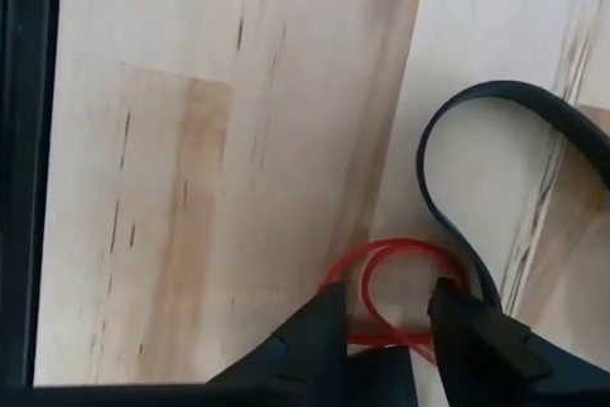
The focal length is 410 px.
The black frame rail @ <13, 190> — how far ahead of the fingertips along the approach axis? About 1.9 cm
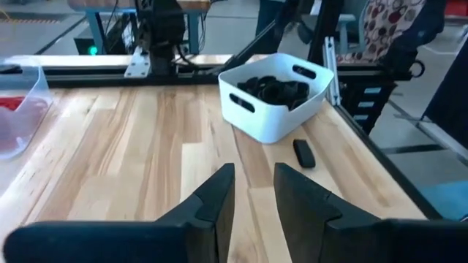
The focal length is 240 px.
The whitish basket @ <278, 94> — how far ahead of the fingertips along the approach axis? About 33.1 cm
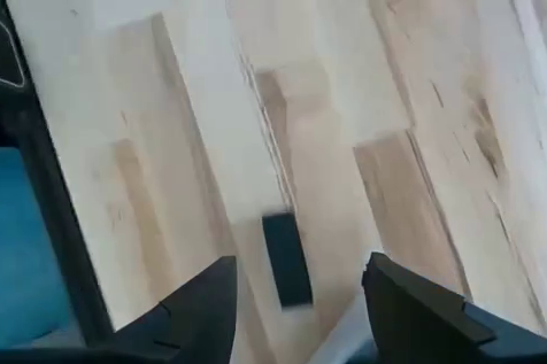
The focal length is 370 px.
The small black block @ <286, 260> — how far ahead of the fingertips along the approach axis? About 10.5 cm
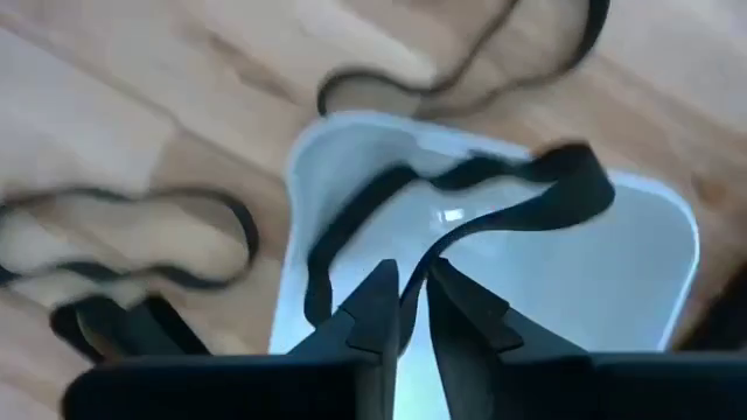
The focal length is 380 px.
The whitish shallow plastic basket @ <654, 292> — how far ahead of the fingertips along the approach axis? About 8.6 cm
